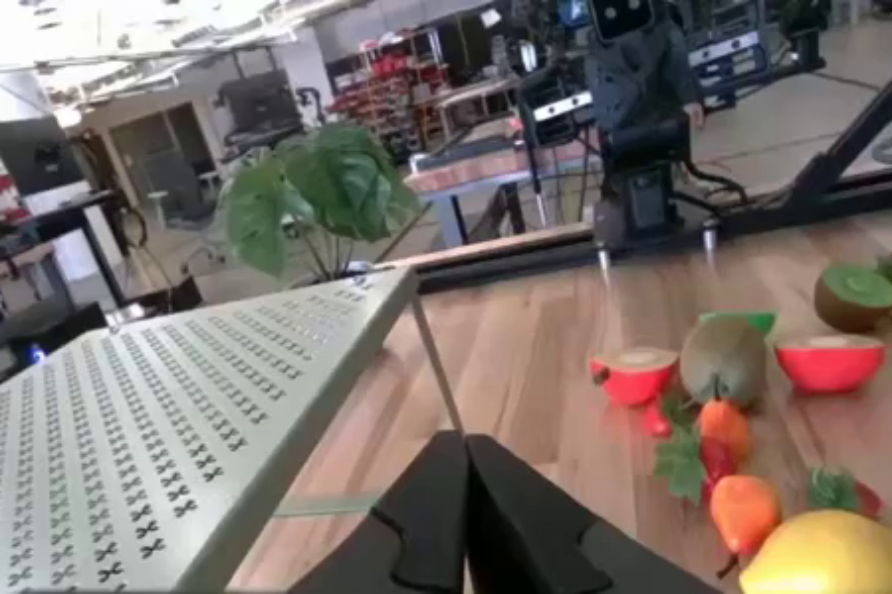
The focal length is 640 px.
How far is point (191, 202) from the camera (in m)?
4.75
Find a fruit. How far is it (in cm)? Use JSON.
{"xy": [831, 557], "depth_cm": 23.7}
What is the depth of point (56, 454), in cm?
25.2
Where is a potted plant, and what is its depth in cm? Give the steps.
Pixel: (316, 191)
Endpoints: (230, 243), (399, 175)
Size in pixels = sqrt((399 - 230)^2 + (243 - 175)^2) = 182 px
Real size: about 16.4 cm
Distance from the camera = focal length * real size / size in pixels = 640 * 16.4 / 182 = 57.7 cm
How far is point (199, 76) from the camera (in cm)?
449.6
